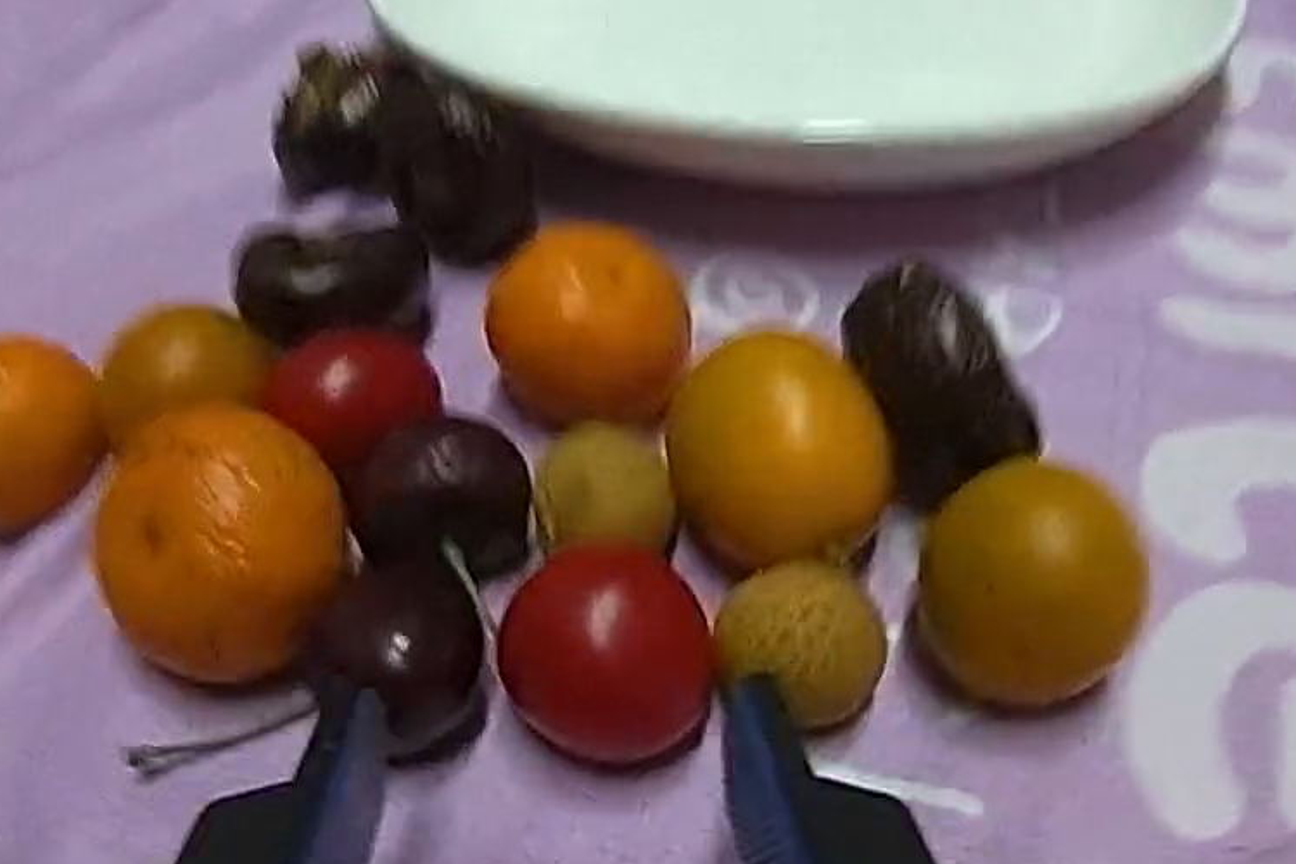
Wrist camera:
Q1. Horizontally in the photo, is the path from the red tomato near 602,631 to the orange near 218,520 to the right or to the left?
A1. left

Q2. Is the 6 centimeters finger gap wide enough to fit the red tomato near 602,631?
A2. yes

